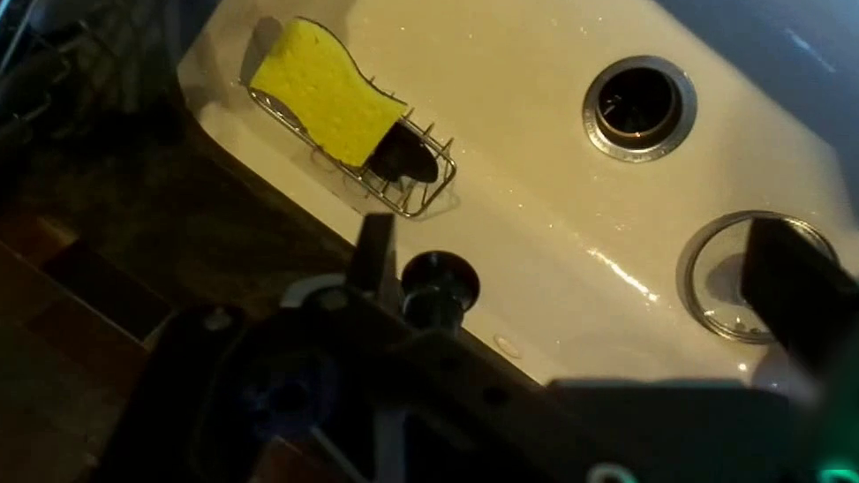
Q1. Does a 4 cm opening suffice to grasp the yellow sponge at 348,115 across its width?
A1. no

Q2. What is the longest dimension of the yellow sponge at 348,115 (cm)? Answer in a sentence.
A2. Measured along its longest side, the yellow sponge at 348,115 is about 11.4 cm.

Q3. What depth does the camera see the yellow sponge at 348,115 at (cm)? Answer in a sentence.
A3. The yellow sponge at 348,115 appears at a camera distance of 53.4 cm.

